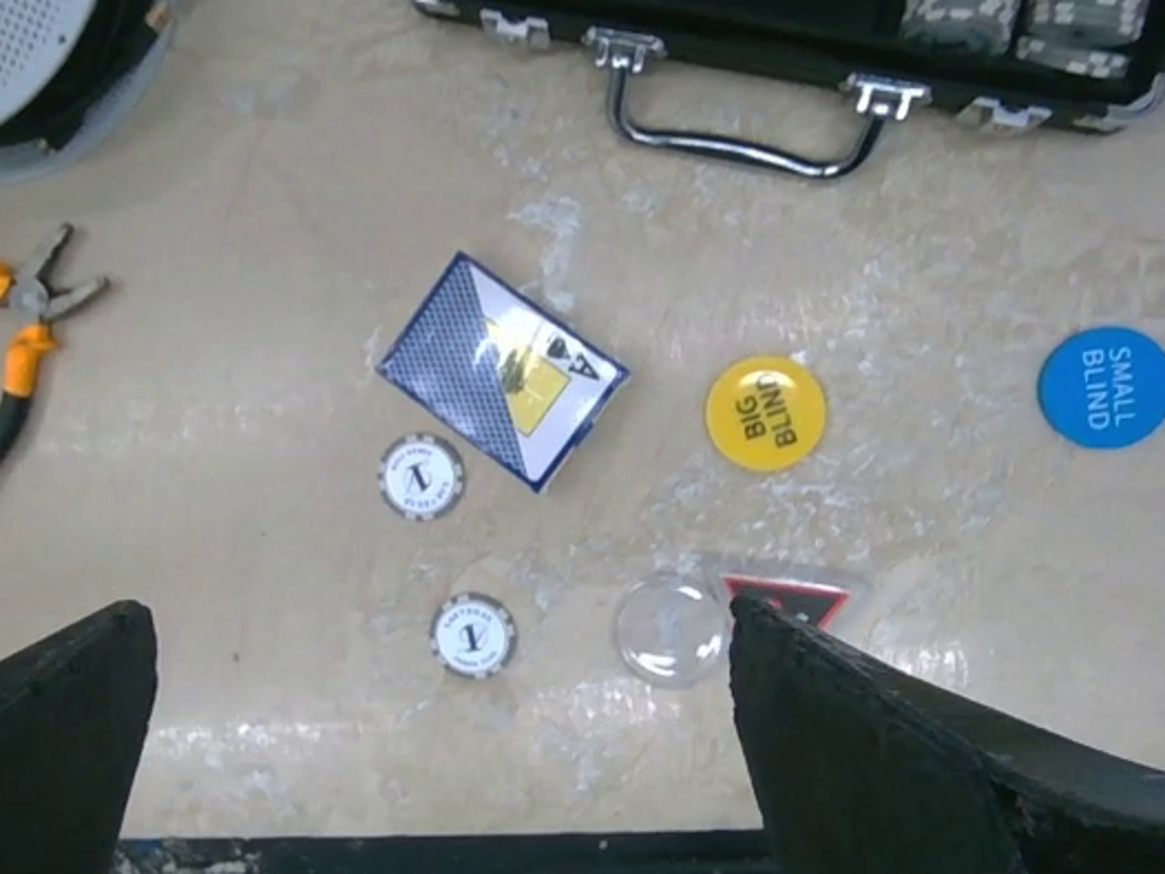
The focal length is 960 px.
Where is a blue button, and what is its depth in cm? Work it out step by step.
Position in the image: (1106, 379)
Edge pixels: (1107, 328), (1107, 448)
Size in pixels = 448 - 328 = 120 px
Actual size ~ 4.9 cm
Distance = focal length * actual size / size in pixels = 960 * 4.9 / 120 = 39.2 cm
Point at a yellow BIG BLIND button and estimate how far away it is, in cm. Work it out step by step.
Position in the image: (768, 412)
Edge pixels: (712, 440), (819, 387)
Size in pixels = sqrt((819 - 712)**2 + (440 - 387)**2) = 119 px
Actual size ~ 5.0 cm
Distance = focal length * actual size / size in pixels = 960 * 5.0 / 119 = 40.3 cm
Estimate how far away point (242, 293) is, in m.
0.456
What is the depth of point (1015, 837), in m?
0.072
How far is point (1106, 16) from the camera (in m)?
0.342
